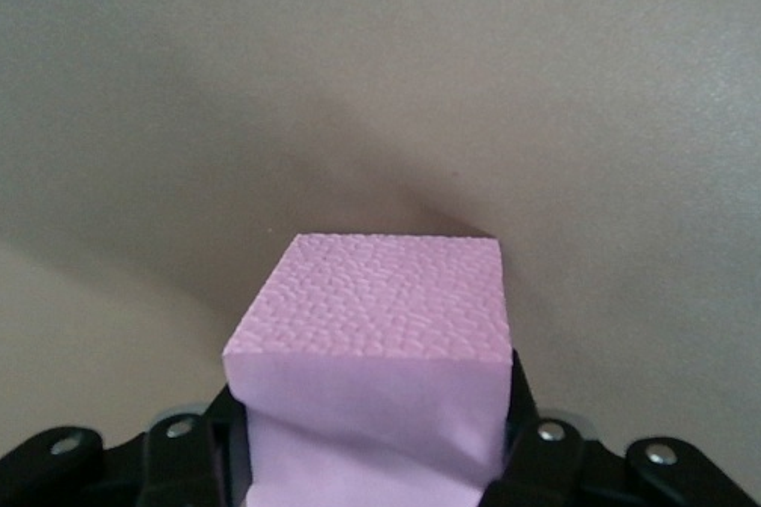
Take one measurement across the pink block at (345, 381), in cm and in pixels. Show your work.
Real span ≈ 5.8 cm
Endpoints: (228, 381), (509, 381)
Span in the image = 509 - 228 = 281 px
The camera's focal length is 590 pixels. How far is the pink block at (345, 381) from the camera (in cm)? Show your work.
Depth = focal length · real span / span in the image = 590 · 5.8 / 281 = 12.2 cm
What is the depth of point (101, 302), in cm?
18.8
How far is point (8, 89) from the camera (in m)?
0.169
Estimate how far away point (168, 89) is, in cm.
16.6
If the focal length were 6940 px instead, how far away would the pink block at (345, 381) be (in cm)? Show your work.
Depth = focal length · real span / span in the image = 6940 · 5.8 / 281 = 143.2 cm
